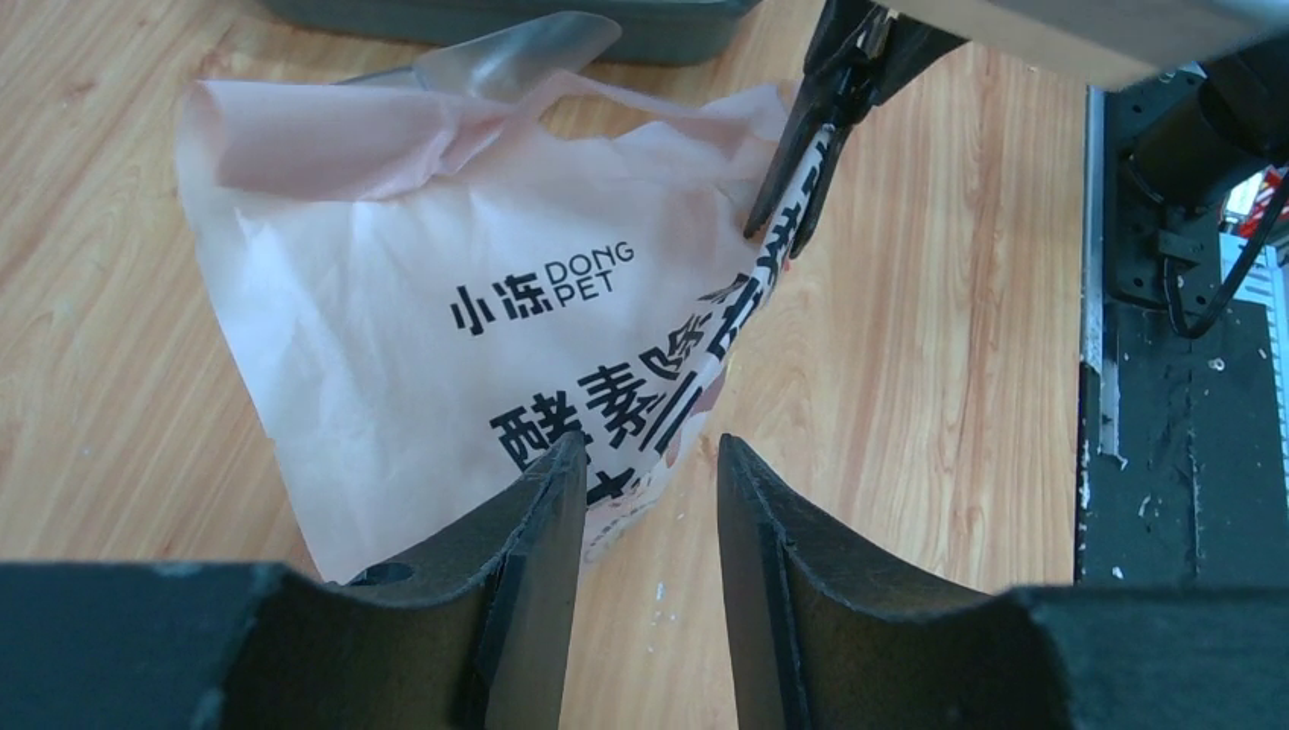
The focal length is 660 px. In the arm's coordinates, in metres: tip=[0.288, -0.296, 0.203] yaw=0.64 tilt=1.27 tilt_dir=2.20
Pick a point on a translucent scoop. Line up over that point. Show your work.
Translucent scoop: pixel (494, 67)
Going straight down, the gripper lands at: (632, 549)
Offset right in the picture ≈ -0.083 m
Offset up in the picture ≈ 0.250 m
Picture right, in the arm's axes = (cos(yaw), sin(yaw)) = (cos(0.64), sin(0.64)) = (0.802, 0.597)
Picture up, in the arm's axes = (-sin(yaw), cos(yaw)) = (-0.597, 0.802)
Move = offset right · picture right + offset up · picture up = -0.083 · (0.802, 0.597) + 0.250 · (-0.597, 0.802) = (-0.216, 0.151) m
Goal = tip + move = (0.288, -0.296) + (-0.216, 0.151) = (0.072, -0.145) m
Distance to move = √((-0.216)² + 0.151²) = 0.264 m
Already lined up (within 0.02 m)? 0.264 ≥ 0.02, so no
